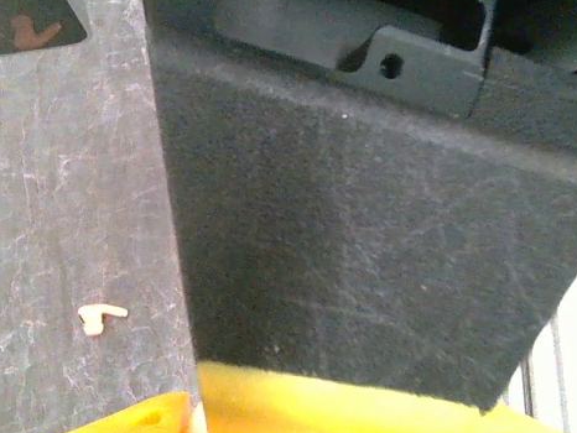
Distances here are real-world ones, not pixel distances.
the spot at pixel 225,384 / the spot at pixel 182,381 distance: 29.9 centimeters
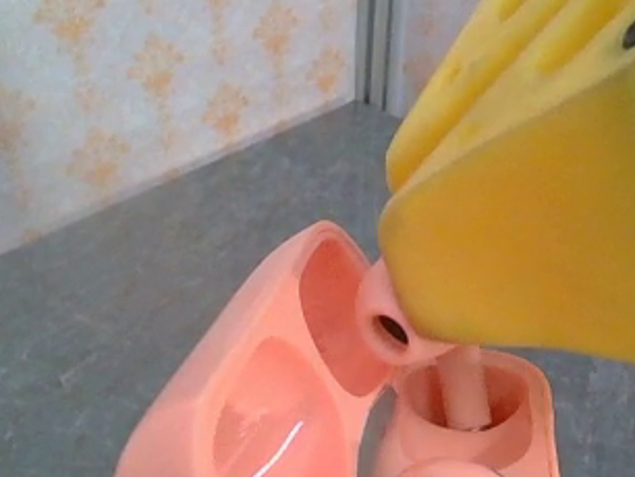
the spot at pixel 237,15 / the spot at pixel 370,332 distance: 71.5 centimeters
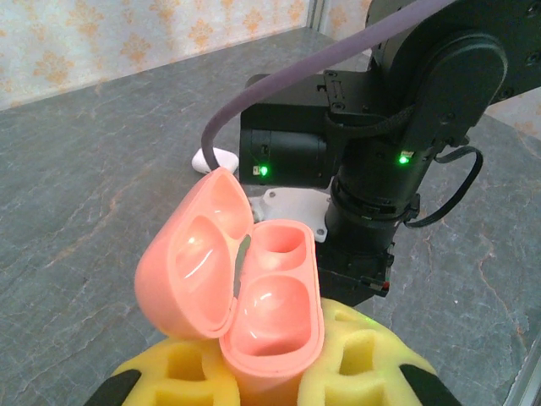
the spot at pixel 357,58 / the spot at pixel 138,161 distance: 55.1 centimeters
